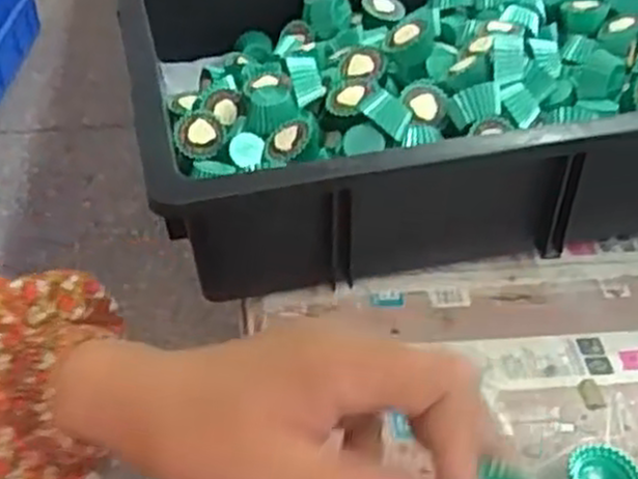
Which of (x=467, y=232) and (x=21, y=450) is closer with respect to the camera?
(x=21, y=450)

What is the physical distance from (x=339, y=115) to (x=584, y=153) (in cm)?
14.7

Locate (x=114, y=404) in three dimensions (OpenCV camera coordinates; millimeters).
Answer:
(-78, 63, 304)

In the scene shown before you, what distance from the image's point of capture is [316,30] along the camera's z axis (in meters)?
0.623

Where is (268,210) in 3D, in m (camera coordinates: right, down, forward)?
(-0.026, -0.013, 0.418)

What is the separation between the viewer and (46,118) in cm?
228.9

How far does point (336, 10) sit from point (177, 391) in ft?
1.293

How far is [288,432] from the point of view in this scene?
0.900 feet

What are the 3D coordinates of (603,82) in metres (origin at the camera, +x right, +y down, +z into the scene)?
(0.174, -0.094, 0.528)

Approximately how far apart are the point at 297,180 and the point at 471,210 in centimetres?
12.3

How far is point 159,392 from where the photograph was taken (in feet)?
0.986

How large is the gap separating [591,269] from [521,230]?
5.2 cm

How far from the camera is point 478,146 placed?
16.92 inches

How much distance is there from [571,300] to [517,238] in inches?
1.89

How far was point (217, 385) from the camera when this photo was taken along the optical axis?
289 millimetres

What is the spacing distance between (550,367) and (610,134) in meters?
0.124

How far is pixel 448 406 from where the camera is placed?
270 millimetres

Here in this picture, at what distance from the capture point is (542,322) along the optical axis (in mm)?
468

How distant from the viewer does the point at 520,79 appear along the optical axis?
512mm
